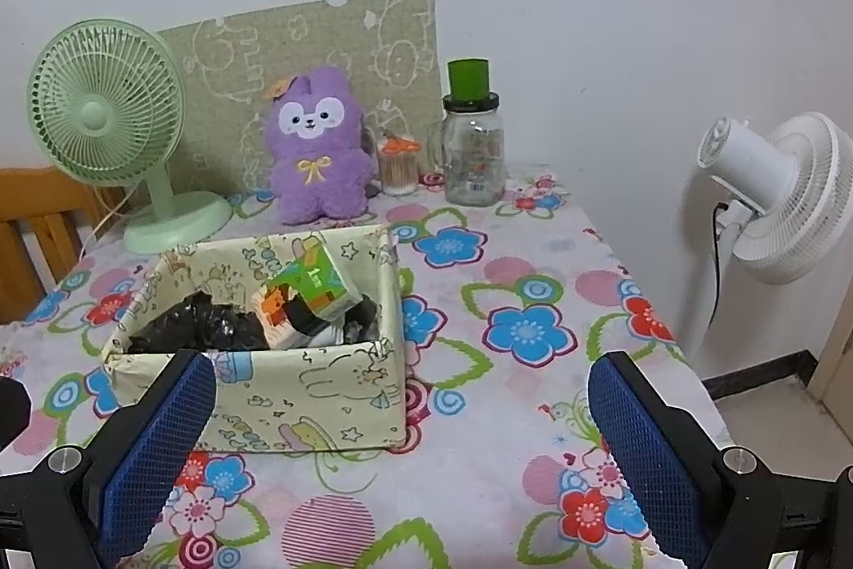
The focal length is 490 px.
Input: What is the depth value of the white floor fan near (x=794, y=182)? Reply in plain English.
Output: It's about 22.4 inches away.
Input: What distance is the pale yellow cartoon-print fabric box from the camera at? Reply in plain English.
Output: 11.2 inches.
Input: Could you tell me whether the purple plush bunny would fit into a gap 6.5 inches wide? Return a boolean.
Output: True
Input: How far is the pale yellow cartoon-print fabric box near (x=308, y=399) to the purple plush bunny near (x=322, y=171)? Reply in plain English.
Output: ~15.3 inches
Input: Compare the green desk fan near (x=104, y=88) with the purple plush bunny: which one is closer to the camera? Reply in plain English.
Output: Pretty sure it's the green desk fan.
